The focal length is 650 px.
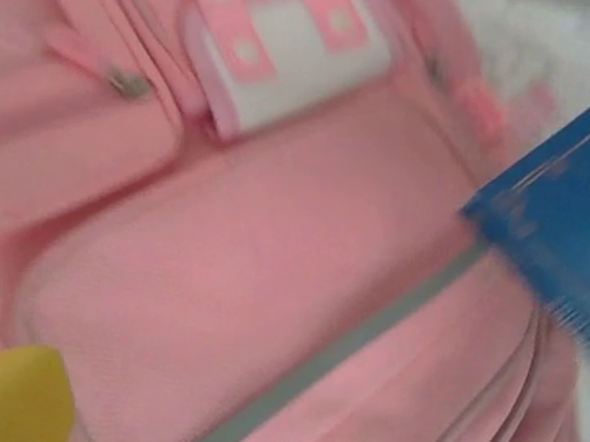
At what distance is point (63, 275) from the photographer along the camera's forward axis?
233 millimetres

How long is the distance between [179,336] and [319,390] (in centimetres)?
5.9

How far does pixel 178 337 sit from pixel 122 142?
79 mm

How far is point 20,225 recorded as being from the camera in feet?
0.76

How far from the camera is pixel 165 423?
230 millimetres

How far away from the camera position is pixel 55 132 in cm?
24.7

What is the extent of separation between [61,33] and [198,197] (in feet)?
0.28

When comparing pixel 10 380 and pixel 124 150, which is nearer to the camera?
pixel 10 380

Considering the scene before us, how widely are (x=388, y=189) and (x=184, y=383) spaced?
0.447 feet

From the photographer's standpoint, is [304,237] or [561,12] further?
[561,12]

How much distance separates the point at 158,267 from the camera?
0.25m

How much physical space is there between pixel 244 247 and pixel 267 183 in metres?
0.03

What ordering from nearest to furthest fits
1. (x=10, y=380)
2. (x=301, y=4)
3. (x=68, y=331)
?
(x=10, y=380) → (x=68, y=331) → (x=301, y=4)

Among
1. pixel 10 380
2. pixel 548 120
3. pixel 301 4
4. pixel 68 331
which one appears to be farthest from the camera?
pixel 548 120

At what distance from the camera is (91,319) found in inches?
9.12

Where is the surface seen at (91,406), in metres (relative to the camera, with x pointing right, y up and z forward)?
(-0.067, -0.061, 0.222)

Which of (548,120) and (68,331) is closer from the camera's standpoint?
(68,331)

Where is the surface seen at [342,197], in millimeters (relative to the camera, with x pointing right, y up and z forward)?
(22, 11, 298)

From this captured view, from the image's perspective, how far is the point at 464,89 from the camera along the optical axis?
15.11 inches

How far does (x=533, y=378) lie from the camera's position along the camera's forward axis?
317 mm

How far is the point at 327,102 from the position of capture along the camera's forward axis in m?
0.32

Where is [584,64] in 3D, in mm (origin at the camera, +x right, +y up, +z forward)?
(271, 146, 576)

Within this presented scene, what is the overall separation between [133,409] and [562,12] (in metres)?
0.55
